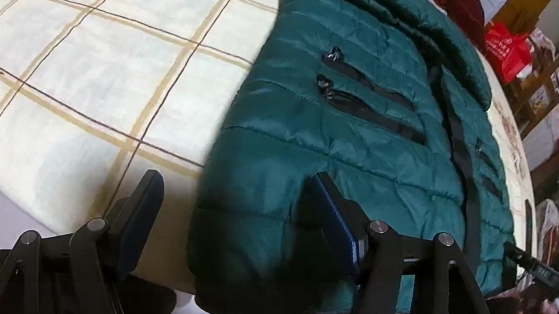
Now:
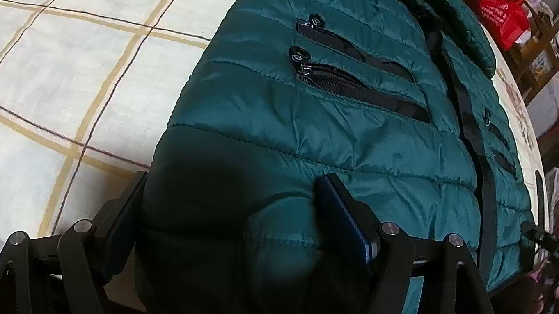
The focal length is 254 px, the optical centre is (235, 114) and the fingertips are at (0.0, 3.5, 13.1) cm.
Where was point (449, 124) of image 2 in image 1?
[441, 148]
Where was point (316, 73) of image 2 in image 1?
[336, 97]
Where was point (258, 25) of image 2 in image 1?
[292, 53]
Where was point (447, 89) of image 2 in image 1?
[443, 118]
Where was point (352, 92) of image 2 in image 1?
[364, 115]
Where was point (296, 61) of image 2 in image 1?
[321, 87]
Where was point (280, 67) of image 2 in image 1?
[310, 90]
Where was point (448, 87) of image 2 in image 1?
[444, 117]
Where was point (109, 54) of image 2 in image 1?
[160, 62]
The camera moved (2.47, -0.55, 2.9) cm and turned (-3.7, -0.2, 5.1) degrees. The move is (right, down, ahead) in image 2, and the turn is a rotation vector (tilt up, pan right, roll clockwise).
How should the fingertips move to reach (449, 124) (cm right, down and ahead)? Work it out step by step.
Same point in image 1: (441, 148)
Lens distortion: too large to triangulate
Depth by eye ≈ 14.3 cm
Right of the camera ≈ 16.4 cm
Down from the camera ≈ 0.8 cm
Offset = (right, down, depth) - fingertips = (16.4, 0.8, 14.3) - (0.0, 3.5, 13.1) = (16.4, -2.7, 1.2) cm
Between the fingers? no
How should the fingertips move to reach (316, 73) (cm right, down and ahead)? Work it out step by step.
Same point in image 1: (336, 97)
Lens distortion: too large to triangulate
Depth by eye ≈ 14.4 cm
Right of the camera ≈ 4.8 cm
Down from the camera ≈ -2.5 cm
Offset = (right, down, depth) - fingertips = (4.8, -2.5, 14.4) - (0.0, 3.5, 13.1) = (4.8, -6.0, 1.3) cm
Between the fingers? no
